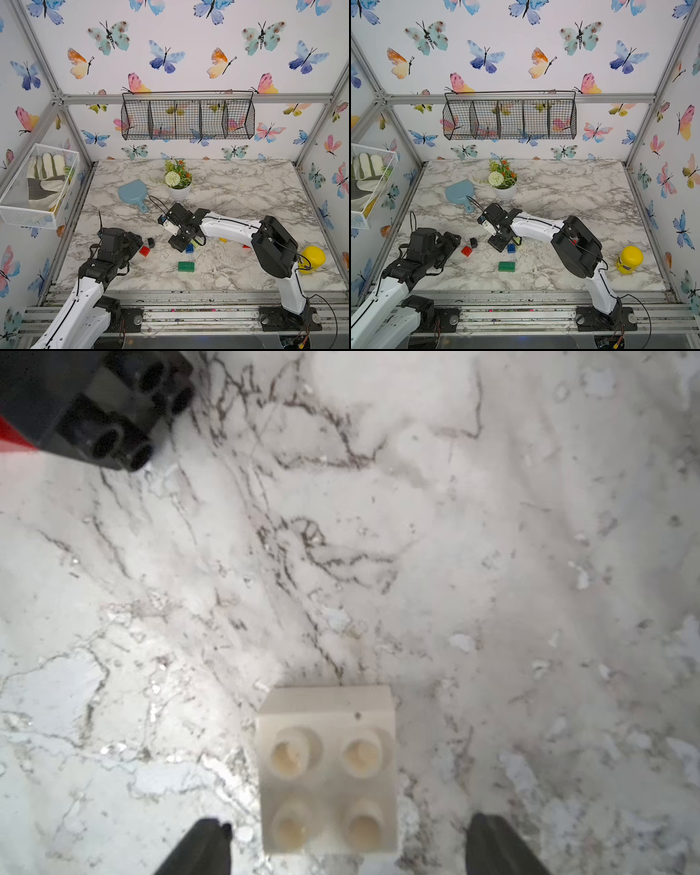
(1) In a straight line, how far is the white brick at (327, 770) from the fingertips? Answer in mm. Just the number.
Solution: 24
